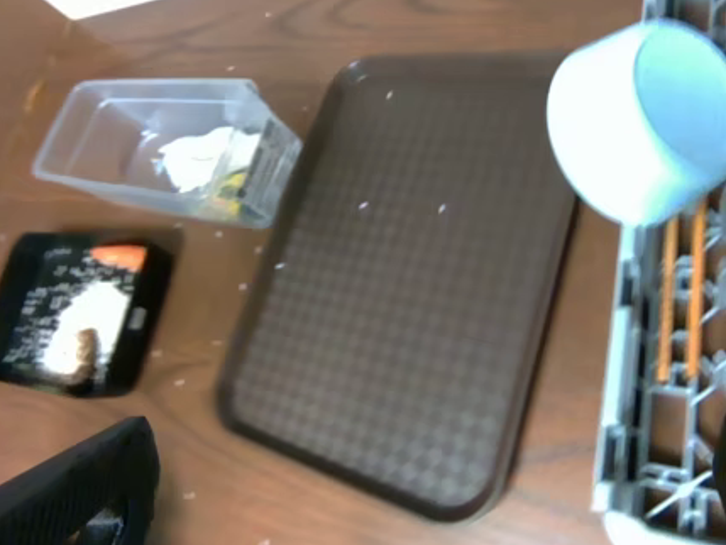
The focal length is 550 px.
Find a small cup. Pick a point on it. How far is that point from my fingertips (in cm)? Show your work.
Where the fingertips would meet: pixel (435, 461), depth ≈ 9.5 cm
Small cup: pixel (647, 99), depth ≈ 28.1 cm
Ahead = object depth − fingertip depth = 28.1 − 9.5 = 18.6 cm
Right of the fingertips ≈ 10.9 cm
Down from the fingertips ≈ -11.7 cm
Distance = √(ahead² + right² + down²) = √(18.6² + 10.9² + (-11.7)²) = 24.5 cm
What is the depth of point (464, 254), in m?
0.475
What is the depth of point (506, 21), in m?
0.547
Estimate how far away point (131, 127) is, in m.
0.723
